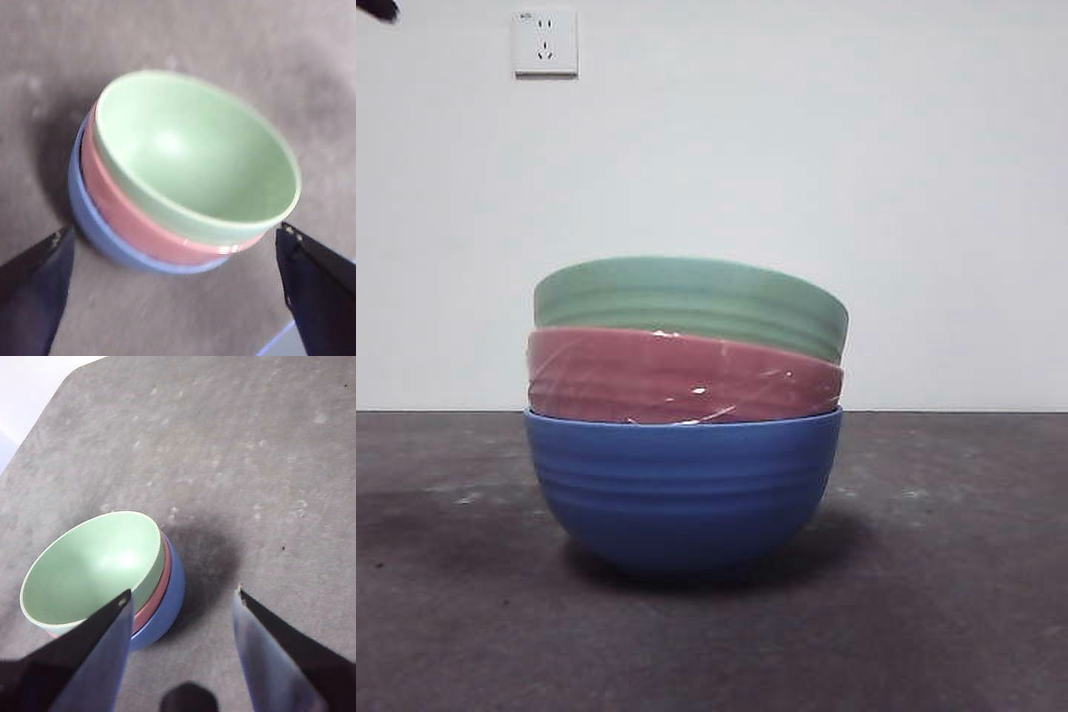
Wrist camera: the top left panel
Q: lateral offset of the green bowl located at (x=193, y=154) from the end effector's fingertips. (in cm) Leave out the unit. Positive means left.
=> -1.5
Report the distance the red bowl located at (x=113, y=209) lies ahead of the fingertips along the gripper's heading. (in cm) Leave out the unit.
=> 12.2
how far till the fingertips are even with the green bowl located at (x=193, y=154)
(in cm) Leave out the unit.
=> 24.4
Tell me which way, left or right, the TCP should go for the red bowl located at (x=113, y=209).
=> left
